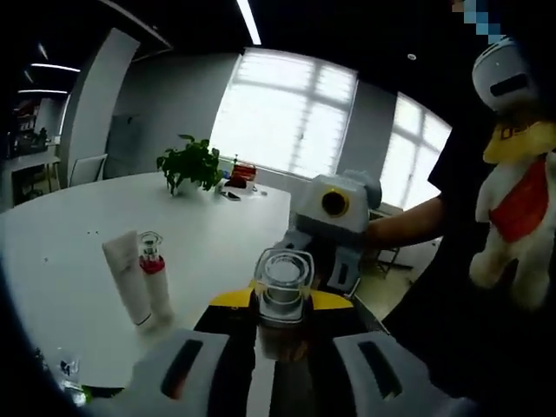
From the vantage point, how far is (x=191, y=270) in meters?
0.41

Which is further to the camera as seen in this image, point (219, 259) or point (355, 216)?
point (219, 259)

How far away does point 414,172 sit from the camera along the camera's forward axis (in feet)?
7.58

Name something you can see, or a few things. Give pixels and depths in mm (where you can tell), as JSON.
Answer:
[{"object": "potted plant", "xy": [187, 162], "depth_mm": 837}, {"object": "pump bottle", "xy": [281, 287]}, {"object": "white tube", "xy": [126, 282]}, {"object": "long white table", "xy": [78, 252]}, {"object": "red collar", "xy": [153, 264], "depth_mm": 215}, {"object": "plush toy", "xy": [521, 217]}]

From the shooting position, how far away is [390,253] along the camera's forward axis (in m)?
2.56

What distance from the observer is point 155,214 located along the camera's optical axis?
62.1cm

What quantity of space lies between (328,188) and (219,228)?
604mm

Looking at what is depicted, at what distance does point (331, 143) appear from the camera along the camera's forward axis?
233.2cm

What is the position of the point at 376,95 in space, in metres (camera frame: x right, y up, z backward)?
(1.373, 1.641, -2.049)

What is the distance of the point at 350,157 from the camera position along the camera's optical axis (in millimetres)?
2290

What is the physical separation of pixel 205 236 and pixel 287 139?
204.4cm

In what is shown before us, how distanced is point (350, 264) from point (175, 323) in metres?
0.32

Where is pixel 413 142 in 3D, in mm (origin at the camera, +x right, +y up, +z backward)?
(2053, 1012, -2195)

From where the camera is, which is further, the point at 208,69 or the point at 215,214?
the point at 208,69

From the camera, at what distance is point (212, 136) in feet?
7.60

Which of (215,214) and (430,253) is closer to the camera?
(215,214)

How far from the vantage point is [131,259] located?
17.5 cm

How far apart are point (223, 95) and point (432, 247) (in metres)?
3.84
